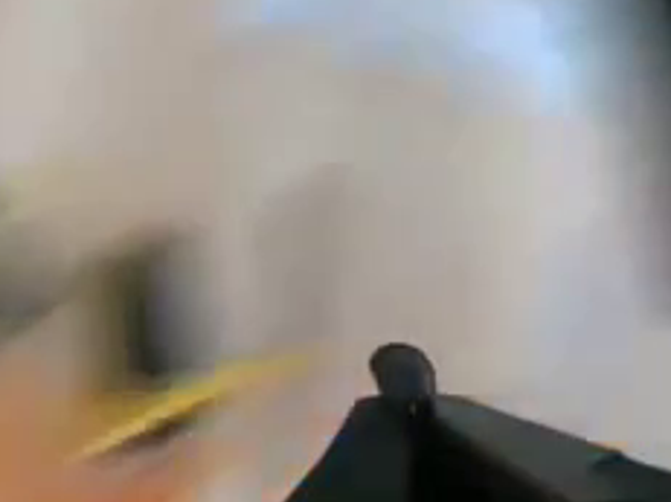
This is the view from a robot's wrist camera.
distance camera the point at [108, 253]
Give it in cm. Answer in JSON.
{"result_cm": 28.1}
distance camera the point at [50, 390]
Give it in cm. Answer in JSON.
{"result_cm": 26.2}
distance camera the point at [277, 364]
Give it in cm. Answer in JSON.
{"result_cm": 29.8}
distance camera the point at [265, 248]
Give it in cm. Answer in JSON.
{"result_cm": 30.7}
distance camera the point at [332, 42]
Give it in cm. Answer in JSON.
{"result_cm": 34.0}
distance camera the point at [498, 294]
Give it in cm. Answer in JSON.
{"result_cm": 34.8}
